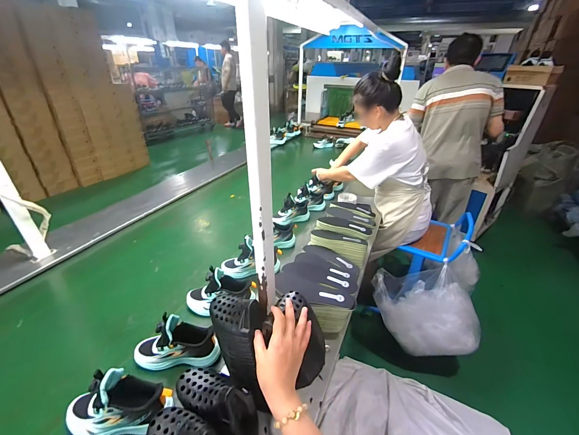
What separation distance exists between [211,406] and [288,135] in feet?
7.429

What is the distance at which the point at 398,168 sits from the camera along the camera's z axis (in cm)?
117.4

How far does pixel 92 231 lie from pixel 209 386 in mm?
928

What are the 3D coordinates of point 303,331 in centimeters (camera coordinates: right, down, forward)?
(2.6, 20.9, 49.7)

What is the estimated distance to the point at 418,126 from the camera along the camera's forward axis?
165.9 cm

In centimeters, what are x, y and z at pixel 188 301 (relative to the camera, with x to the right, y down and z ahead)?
(-29.2, 24.4, 78.0)

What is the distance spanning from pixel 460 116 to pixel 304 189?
992 millimetres

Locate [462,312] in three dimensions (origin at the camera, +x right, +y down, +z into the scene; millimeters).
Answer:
(708, 390, 1107)

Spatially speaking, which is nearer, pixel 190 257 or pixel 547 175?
pixel 190 257

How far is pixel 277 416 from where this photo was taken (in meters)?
0.409

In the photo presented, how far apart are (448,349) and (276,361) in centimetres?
103.0

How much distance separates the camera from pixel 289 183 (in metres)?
2.459

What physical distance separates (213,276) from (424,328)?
0.927 meters

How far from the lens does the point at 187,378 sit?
1.542ft

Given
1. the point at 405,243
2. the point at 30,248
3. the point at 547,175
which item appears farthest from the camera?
the point at 547,175

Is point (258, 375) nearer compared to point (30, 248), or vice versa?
point (258, 375)

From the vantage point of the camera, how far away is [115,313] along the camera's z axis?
0.784 m

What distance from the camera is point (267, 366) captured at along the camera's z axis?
44.5 centimetres

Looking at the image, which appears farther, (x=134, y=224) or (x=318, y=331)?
(x=134, y=224)

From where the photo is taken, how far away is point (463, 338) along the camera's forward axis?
1.112 m

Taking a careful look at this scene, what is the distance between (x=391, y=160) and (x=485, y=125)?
29.00 inches

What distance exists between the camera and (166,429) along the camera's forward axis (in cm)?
40.4

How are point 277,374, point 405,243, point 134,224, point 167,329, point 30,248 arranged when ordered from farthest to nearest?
1. point 405,243
2. point 134,224
3. point 30,248
4. point 167,329
5. point 277,374
